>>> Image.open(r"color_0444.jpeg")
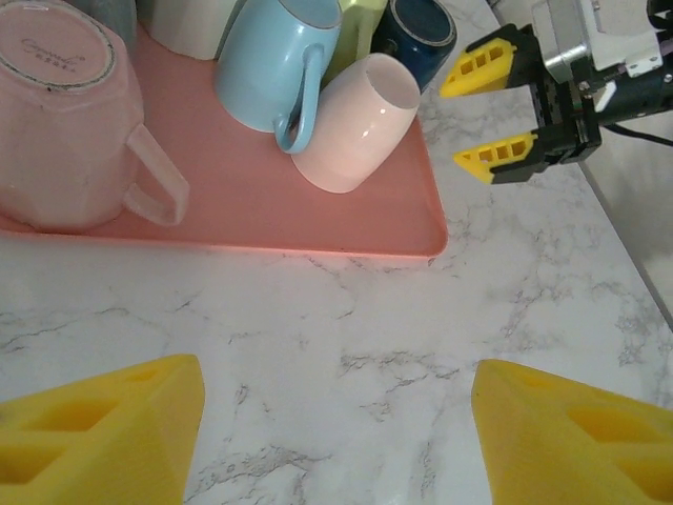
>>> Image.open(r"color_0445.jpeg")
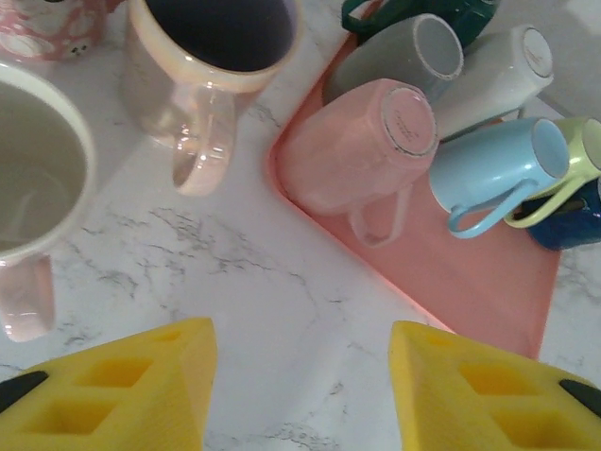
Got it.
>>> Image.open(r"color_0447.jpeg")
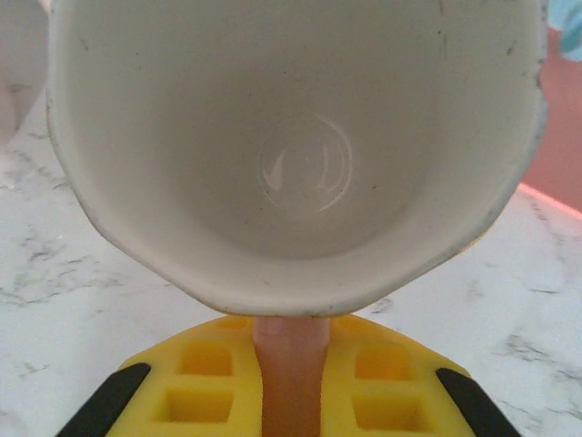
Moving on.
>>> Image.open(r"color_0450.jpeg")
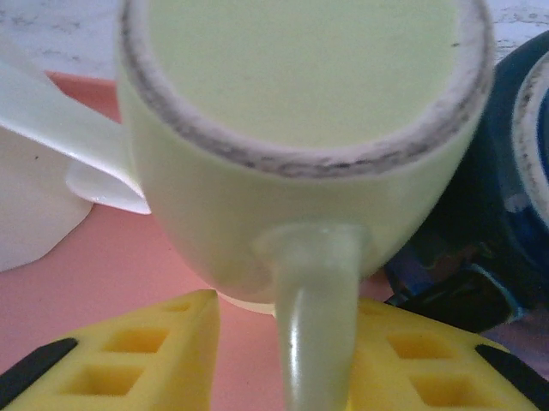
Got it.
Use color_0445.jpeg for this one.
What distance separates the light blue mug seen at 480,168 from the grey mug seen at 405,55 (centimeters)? Around 14.1 cm
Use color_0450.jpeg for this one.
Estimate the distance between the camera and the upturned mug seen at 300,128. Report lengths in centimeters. Around 4.5 cm
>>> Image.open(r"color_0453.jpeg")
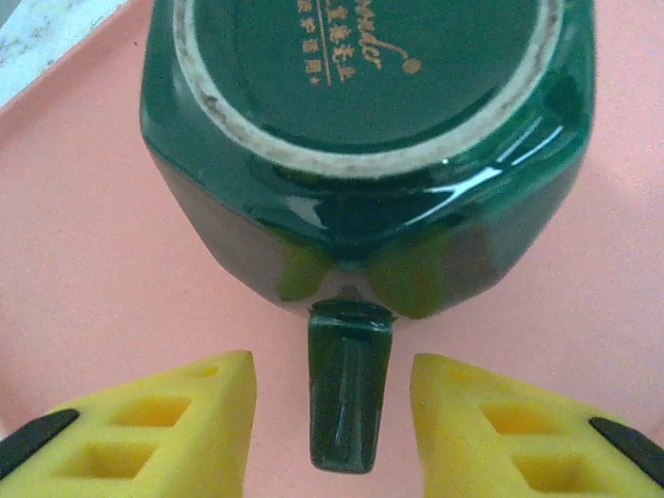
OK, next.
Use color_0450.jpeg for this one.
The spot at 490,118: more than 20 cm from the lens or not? No
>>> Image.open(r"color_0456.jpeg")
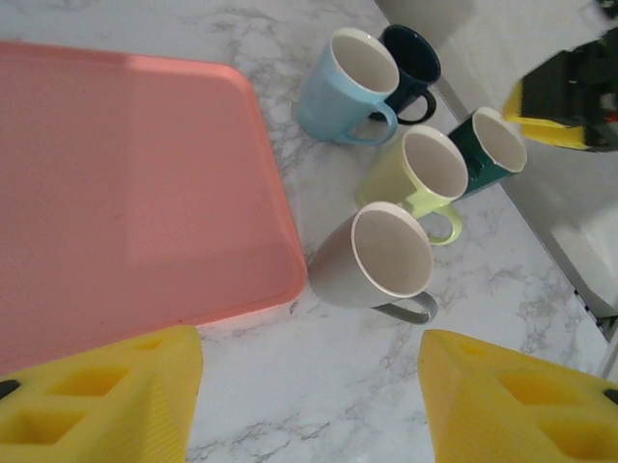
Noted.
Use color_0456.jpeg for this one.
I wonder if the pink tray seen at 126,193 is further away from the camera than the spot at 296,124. No
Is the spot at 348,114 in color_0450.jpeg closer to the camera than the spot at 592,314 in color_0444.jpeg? Yes
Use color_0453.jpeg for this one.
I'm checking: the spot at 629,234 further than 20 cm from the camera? No
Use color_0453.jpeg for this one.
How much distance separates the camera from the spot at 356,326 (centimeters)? Around 6.8 cm
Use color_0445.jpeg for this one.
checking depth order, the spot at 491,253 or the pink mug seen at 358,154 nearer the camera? The pink mug seen at 358,154
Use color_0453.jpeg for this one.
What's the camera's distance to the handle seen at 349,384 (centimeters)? Around 7.6 cm
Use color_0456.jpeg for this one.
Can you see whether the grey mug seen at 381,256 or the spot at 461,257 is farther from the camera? The spot at 461,257
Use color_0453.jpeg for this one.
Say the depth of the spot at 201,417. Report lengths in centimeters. Around 6.4 cm
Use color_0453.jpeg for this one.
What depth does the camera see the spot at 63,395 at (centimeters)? Around 15.6 cm
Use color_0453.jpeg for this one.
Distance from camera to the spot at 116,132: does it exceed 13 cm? Yes
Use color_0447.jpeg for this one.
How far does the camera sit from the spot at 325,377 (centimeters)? Around 6.2 cm
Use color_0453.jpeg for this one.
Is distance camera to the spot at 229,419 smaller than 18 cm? Yes
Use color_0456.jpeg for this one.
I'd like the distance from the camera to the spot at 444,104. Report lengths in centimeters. Around 60.2 cm
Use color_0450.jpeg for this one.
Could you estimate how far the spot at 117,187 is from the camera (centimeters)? Around 12.6 cm
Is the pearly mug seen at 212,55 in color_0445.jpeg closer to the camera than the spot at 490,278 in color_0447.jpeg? No
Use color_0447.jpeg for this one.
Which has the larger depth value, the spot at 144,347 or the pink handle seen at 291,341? The spot at 144,347
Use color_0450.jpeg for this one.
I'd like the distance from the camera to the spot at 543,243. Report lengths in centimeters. Around 6.0 cm
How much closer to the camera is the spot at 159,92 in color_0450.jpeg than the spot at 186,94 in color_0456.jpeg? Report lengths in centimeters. 34.2 cm
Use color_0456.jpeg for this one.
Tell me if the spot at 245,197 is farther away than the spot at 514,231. No
